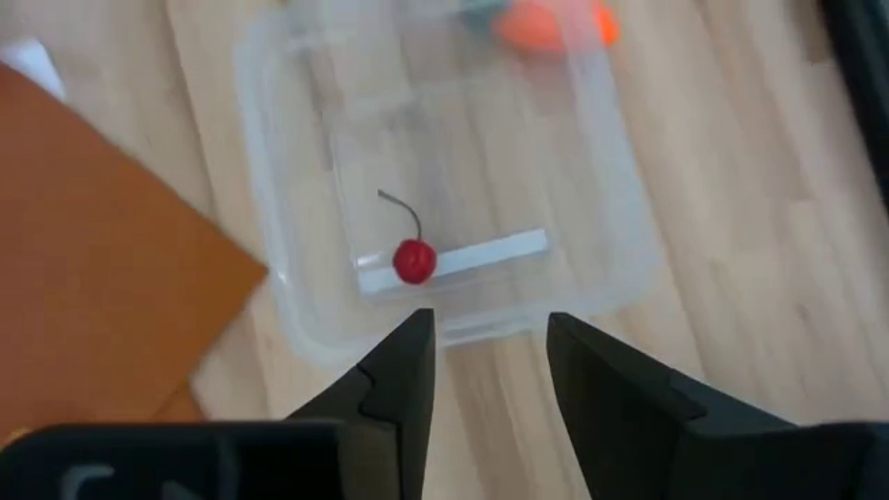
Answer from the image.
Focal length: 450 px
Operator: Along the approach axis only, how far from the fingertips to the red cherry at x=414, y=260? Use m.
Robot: 0.138 meters
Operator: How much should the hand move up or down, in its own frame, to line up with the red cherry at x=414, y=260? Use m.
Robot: Down 0.036 meters
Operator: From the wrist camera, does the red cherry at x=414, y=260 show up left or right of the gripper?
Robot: Left
